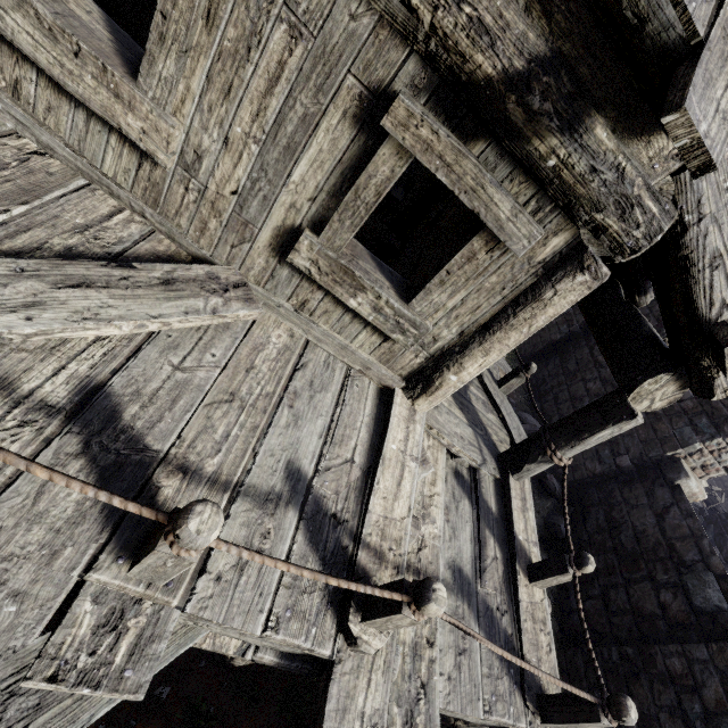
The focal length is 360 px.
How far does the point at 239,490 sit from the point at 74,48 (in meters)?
2.98

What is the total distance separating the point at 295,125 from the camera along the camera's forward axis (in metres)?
2.44

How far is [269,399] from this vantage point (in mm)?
2945

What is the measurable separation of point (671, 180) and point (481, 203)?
3.91 ft

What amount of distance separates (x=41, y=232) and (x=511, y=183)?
3.16 metres

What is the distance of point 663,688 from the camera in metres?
5.82

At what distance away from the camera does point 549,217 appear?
261 centimetres

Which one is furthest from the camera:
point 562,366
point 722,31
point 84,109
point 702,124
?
point 562,366

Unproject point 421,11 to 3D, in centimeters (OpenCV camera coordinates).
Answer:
(30, -186, 193)

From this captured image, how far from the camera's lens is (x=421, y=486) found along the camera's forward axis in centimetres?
388

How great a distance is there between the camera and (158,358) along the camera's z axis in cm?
248

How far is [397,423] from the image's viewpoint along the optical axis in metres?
3.65

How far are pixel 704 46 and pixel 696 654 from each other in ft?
27.0

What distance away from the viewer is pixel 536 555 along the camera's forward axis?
4.35 metres

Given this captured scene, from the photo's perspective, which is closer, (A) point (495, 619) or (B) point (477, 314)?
(B) point (477, 314)

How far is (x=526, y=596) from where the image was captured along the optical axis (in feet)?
12.8

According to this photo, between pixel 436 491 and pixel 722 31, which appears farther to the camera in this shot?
pixel 436 491

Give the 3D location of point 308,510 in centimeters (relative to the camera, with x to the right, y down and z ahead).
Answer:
(-41, 110, 273)

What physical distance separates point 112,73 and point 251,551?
3.02 metres

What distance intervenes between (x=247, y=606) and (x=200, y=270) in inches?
94.7

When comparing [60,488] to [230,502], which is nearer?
[60,488]

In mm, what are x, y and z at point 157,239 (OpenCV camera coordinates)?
(-1684, -1016, 2969)

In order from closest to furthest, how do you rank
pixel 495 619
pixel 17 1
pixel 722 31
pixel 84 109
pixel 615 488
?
pixel 722 31 → pixel 17 1 → pixel 84 109 → pixel 495 619 → pixel 615 488
